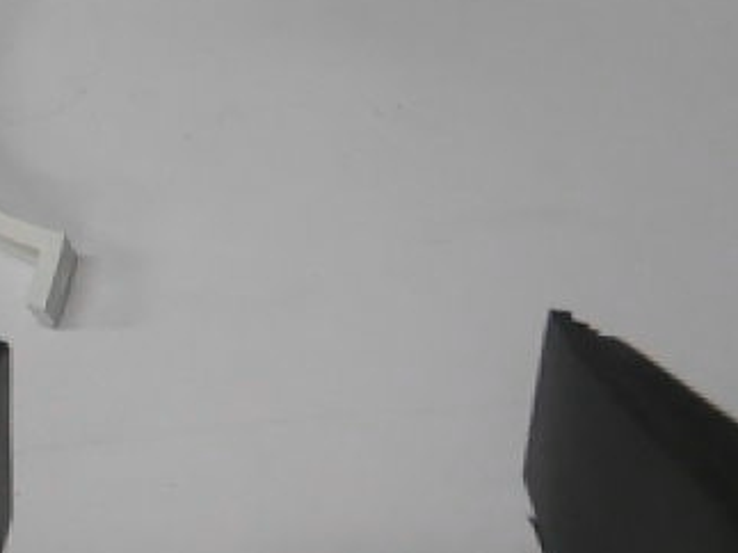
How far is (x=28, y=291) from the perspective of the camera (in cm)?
28.9

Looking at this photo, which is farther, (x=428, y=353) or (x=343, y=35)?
(x=343, y=35)

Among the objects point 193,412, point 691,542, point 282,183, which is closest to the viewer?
point 691,542

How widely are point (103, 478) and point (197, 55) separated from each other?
12.6cm

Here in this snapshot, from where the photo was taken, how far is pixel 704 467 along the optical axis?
0.305 feet

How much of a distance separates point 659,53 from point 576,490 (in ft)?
0.83

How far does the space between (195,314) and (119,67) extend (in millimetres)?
81

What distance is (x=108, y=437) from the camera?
0.30 meters

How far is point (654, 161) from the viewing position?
0.33 metres

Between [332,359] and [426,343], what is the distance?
0.085 feet

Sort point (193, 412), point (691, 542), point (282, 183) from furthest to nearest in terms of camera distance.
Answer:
1. point (282, 183)
2. point (193, 412)
3. point (691, 542)

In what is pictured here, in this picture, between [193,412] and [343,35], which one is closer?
[193,412]

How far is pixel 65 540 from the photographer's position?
0.29m

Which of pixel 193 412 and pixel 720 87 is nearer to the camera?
pixel 193 412

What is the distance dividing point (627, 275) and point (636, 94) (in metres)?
0.06

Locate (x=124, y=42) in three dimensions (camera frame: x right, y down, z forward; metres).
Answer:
(-0.074, -0.071, 0.332)

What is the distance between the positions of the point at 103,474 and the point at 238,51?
0.13 meters

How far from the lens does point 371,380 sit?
0.31 metres

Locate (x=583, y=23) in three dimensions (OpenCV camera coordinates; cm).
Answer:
(6.6, -7.7, 34.4)

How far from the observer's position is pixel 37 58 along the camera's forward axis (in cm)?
32.9

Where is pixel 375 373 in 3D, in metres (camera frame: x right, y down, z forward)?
(0.002, 0.026, 0.308)

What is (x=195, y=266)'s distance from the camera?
31.3cm

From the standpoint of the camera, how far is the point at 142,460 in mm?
297
